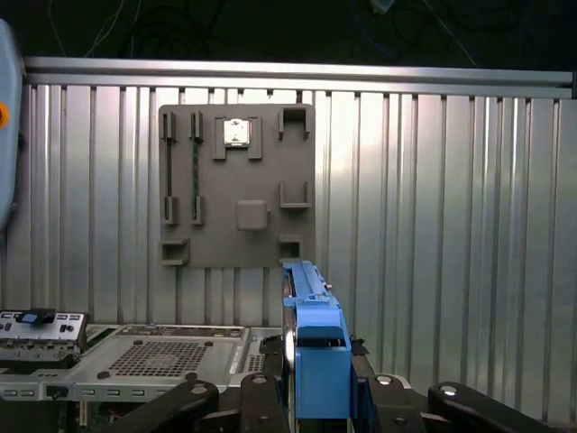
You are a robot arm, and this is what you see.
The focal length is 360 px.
Prompt: From this vantage point, how far off is point [96, 85]?
Response: 479 mm.

Prompt: i need the depth for point [450, 218]
Response: 492 mm.

Prompt: What depth would a depth sensor at the camera report for point [151, 92]?
Response: 482 mm.

Prompt: What's the z-distance of point [96, 60] from the camera?
Response: 479 mm.

Prompt: Point [96, 60] is how far from point [450, 218]?
Response: 530 mm.

Prompt: What is the Euclidean distance between point [409, 363] and point [378, 354]?
Response: 46 mm.

Prompt: How far from the camera would you say point [409, 363] is?
Response: 494 mm.

Prompt: From the camera, how far is point [378, 354]?
Response: 493 mm.

